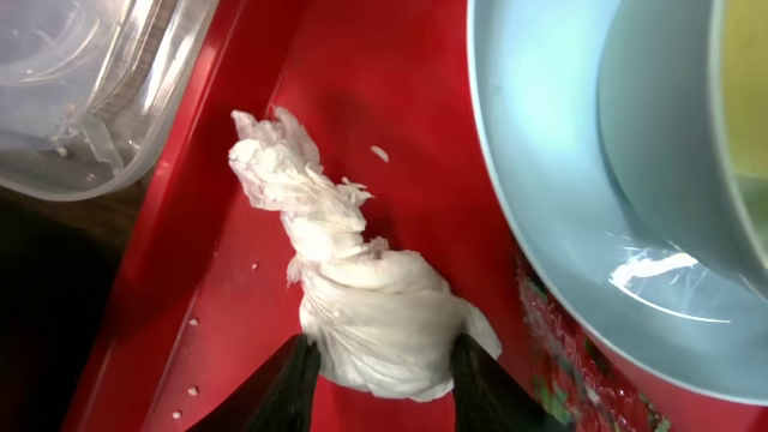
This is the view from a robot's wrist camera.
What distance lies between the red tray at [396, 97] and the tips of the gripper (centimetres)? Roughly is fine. 7 cm.
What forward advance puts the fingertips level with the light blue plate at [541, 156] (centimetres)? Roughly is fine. 3 cm.
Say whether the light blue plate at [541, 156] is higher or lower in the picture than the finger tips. Higher.
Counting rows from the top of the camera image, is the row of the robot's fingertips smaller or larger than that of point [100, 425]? Smaller.
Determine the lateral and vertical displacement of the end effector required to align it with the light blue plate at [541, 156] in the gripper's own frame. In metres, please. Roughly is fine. 0.04 m to the right and 0.04 m up.
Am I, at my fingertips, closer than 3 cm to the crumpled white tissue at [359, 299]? Yes.
